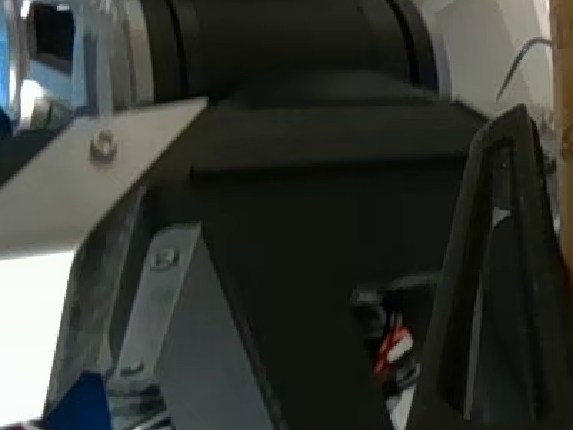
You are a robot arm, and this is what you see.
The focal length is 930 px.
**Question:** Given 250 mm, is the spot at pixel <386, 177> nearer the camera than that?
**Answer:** No

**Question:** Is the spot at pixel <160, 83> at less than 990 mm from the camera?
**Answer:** Yes

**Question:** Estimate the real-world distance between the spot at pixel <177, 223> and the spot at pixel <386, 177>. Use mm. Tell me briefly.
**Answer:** I get 93 mm.

